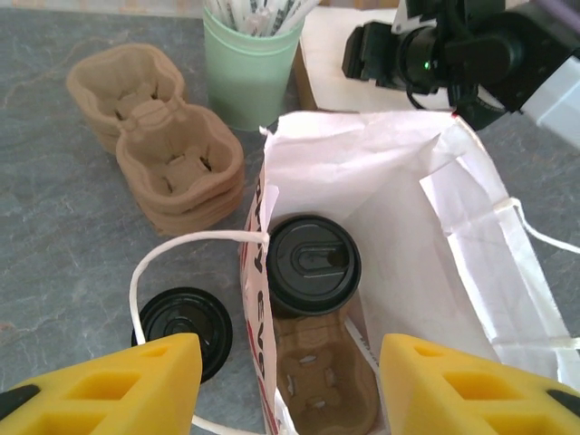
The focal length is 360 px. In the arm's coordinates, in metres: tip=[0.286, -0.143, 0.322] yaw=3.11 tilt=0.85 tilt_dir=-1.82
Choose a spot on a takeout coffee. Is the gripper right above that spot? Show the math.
Takeout coffee: pixel (313, 266)
Where the gripper would land: (259, 352)
Offset right in the image ≈ 0.061 m
Offset up in the image ≈ 0.069 m
Image right, in the arm's axes = (cos(yaw), sin(yaw)) = (cos(3.11), sin(3.11)) = (-1.000, 0.032)
Image up, in the arm's axes = (-sin(yaw), cos(yaw)) = (-0.032, -1.000)
Move = offset right * image right + offset up * image up = 0.061 * (-1.000, 0.032) + 0.069 * (-0.032, -1.000) = (-0.063, -0.067) m
Target = tip + move = (0.286, -0.143) + (-0.063, -0.067) = (0.223, -0.210) m
Distance to move = sqrt((-0.063)^2 + (-0.067)^2) = 0.092 m
Lined up (within 0.02 m)? 0.092 >= 0.02, so no
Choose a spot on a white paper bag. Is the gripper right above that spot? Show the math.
White paper bag: pixel (408, 199)
Where the gripper would land: (259, 352)
Offset right in the image ≈ 0.119 m
Offset up in the image ≈ 0.107 m
Image right, in the arm's axes = (cos(yaw), sin(yaw)) = (cos(3.11), sin(3.11)) = (-1.000, 0.032)
Image up, in the arm's axes = (-sin(yaw), cos(yaw)) = (-0.032, -1.000)
Move = offset right * image right + offset up * image up = 0.119 * (-1.000, 0.032) + 0.107 * (-0.032, -1.000) = (-0.122, -0.103) m
Target = tip + move = (0.286, -0.143) + (-0.122, -0.103) = (0.164, -0.246) m
Distance to move = sqrt((-0.122)^2 + (-0.103)^2) = 0.160 m
Lined up (within 0.02 m)? 0.160 >= 0.02, so no
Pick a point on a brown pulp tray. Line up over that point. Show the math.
Brown pulp tray: pixel (331, 372)
Where the gripper would land: (259, 352)
Offset right in the image ≈ 0.110 m
Offset up in the image ≈ -0.018 m
Image right, in the arm's axes = (cos(yaw), sin(yaw)) = (cos(3.11), sin(3.11)) = (-1.000, 0.032)
Image up, in the arm's axes = (-sin(yaw), cos(yaw)) = (-0.032, -1.000)
Move = offset right * image right + offset up * image up = 0.110 * (-1.000, 0.032) + (-0.018) * (-0.032, -1.000) = (-0.109, 0.022) m
Target = tip + move = (0.286, -0.143) + (-0.109, 0.022) = (0.177, -0.121) m
Distance to move = sqrt((-0.109)^2 + 0.022^2) = 0.111 m
Lined up before the move (within 0.02 m)? 0.111 >= 0.02, so no
